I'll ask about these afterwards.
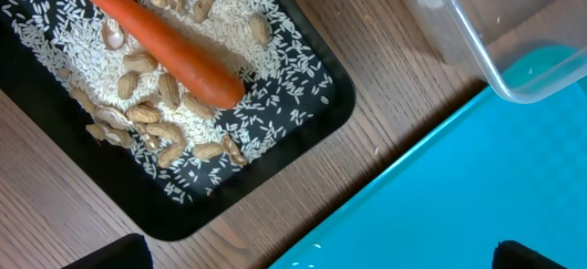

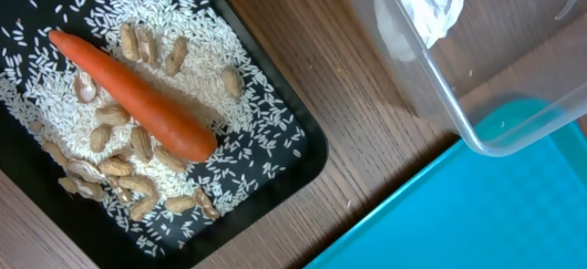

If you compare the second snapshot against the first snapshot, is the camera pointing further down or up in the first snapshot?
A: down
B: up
A
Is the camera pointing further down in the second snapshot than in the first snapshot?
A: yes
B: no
B
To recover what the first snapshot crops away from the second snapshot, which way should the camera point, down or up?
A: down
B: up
B
